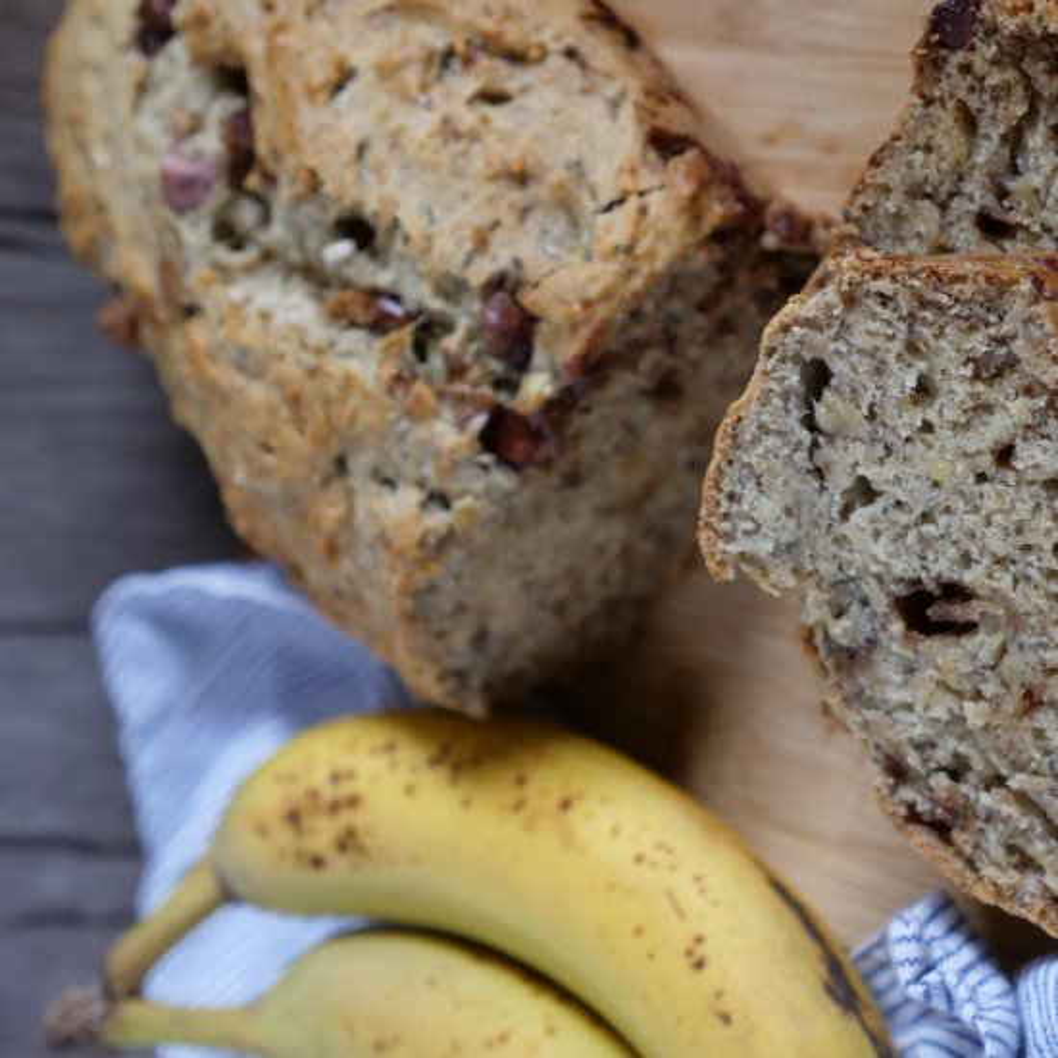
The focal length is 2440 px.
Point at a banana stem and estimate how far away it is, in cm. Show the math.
Position in the image: (162, 930)
Opposite edges: (106, 987), (216, 874)
Size in the image = √((216 − 106)² + (987 − 874)²) = 158 px
True size ≈ 3.1 cm
Distance from the camera = focal length × true size / size in the image = 2440 × 3.1 / 158 = 47.9 cm
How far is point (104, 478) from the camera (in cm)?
54.2
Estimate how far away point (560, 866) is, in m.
0.431
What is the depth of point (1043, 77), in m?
0.368
